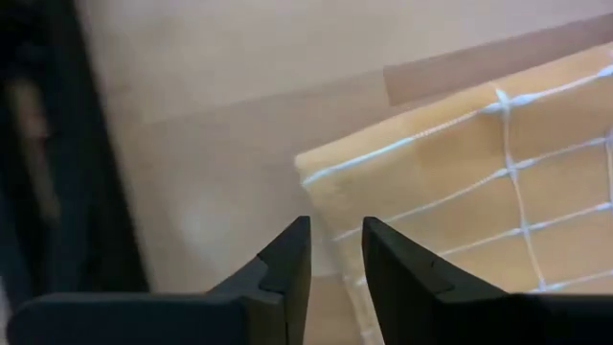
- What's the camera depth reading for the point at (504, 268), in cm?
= 14.2
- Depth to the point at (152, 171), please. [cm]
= 16.4
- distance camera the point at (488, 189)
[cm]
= 14.0
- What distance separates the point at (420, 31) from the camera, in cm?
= 13.6
